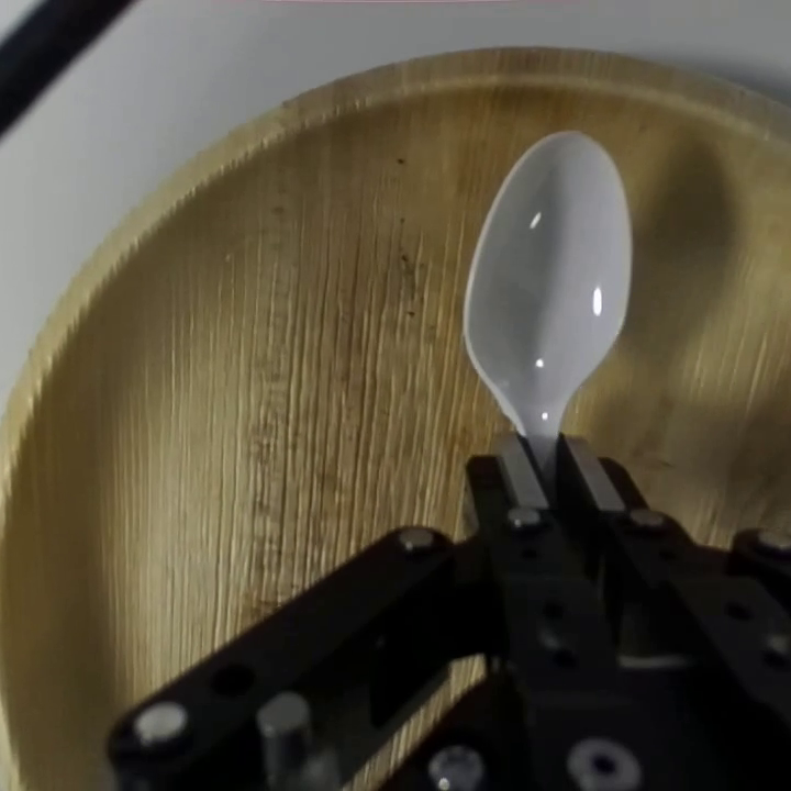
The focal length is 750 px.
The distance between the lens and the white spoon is 6.6 inches.
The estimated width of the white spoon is 1.4 inches.
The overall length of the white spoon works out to 2.5 inches.
